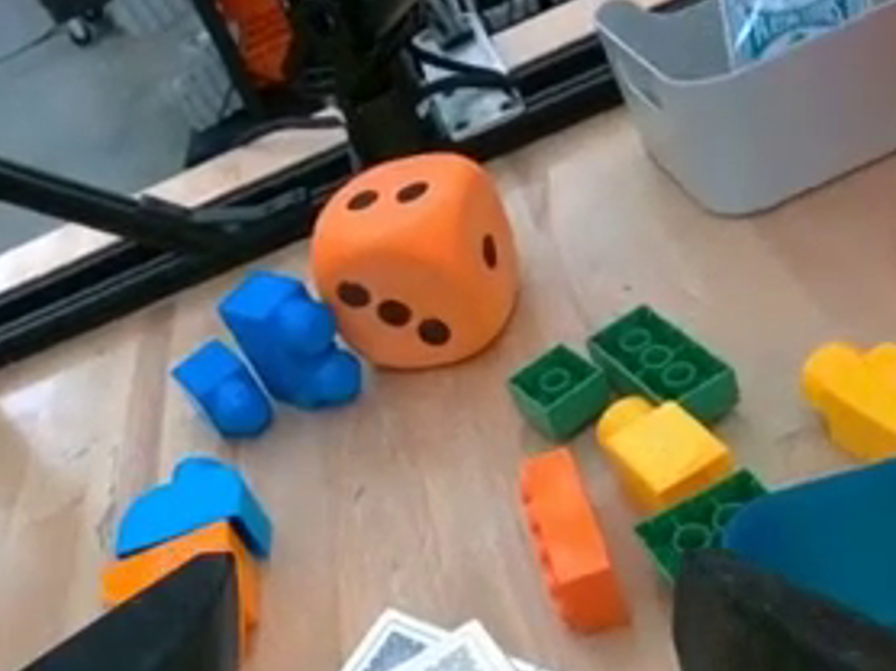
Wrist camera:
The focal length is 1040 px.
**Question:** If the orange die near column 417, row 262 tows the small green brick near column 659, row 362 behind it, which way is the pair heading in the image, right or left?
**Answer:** Left.

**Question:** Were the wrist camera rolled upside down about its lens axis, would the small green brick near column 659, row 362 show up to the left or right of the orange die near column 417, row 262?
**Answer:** Left.

